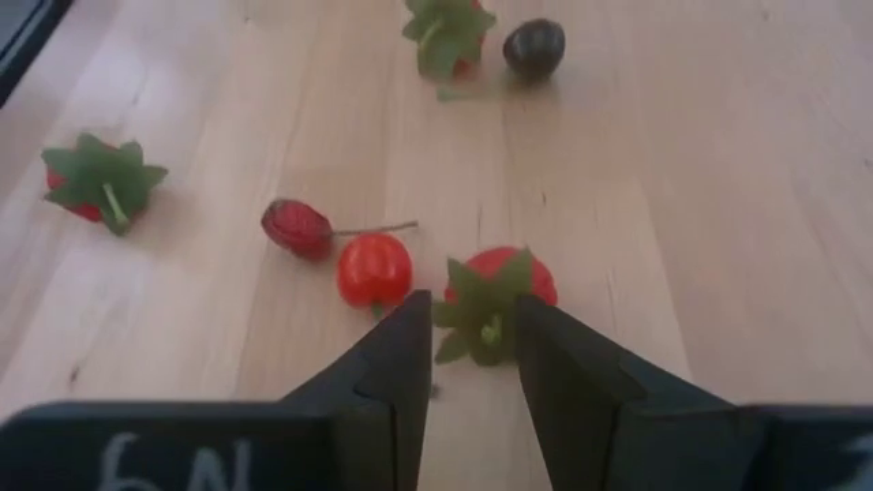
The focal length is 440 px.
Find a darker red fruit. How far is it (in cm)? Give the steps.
Position in the image: (295, 225)
Opposite edges: (267, 210), (331, 246)
Apparent size = sqrt((331 - 267)**2 + (246 - 210)**2) = 73 px
Actual size ~ 2.5 cm
Distance from the camera = focal length * actual size / apparent size = 440 * 2.5 / 73 = 15.1 cm
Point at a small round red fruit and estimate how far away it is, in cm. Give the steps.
Position in the image: (374, 270)
Opposite edges: (337, 270), (411, 270)
Apparent size = 411 - 337 = 74 px
Actual size ~ 2.3 cm
Distance from the camera = focal length * actual size / apparent size = 440 * 2.3 / 74 = 13.7 cm
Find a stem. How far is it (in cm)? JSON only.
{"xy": [123, 218], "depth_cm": 17.6}
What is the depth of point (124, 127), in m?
0.219
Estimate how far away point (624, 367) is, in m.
0.067
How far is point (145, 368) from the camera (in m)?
0.152
